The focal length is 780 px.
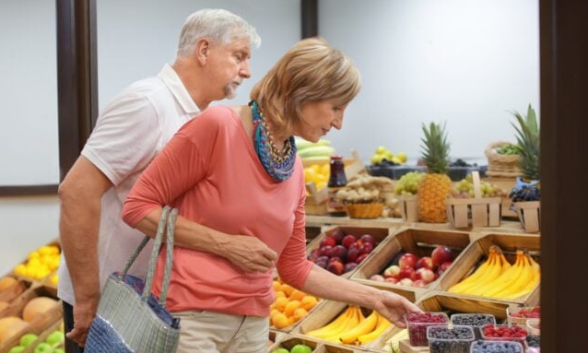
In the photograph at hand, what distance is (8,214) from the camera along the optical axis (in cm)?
563

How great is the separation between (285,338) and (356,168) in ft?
5.70

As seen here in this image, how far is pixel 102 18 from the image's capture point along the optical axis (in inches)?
225

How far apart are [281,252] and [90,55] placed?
119 centimetres

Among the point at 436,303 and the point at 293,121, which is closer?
the point at 293,121

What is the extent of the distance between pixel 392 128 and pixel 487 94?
103 centimetres

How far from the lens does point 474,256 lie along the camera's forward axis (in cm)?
367

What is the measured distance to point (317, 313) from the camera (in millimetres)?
3726

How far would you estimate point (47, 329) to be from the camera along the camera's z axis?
14.3 feet

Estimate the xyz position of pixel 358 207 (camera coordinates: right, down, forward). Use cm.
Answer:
(37, 18, 439)

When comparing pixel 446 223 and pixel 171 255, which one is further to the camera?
pixel 446 223

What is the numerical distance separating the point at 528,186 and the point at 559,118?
106 inches

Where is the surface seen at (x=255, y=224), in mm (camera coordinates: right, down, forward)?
(-94, 118, 1913)

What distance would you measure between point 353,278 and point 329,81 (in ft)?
6.85

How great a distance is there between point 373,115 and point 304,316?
12.0 ft

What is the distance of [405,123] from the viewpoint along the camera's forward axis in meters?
6.81

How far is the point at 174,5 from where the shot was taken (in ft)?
20.2

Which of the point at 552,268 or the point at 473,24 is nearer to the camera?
the point at 552,268

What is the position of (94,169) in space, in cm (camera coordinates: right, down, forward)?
(-55, -2, 216)

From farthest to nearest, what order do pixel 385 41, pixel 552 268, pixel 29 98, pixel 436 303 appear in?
pixel 385 41 > pixel 29 98 > pixel 436 303 > pixel 552 268

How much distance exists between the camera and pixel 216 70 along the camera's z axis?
2422mm

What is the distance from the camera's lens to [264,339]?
80.2 inches

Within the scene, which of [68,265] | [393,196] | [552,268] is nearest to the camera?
[552,268]
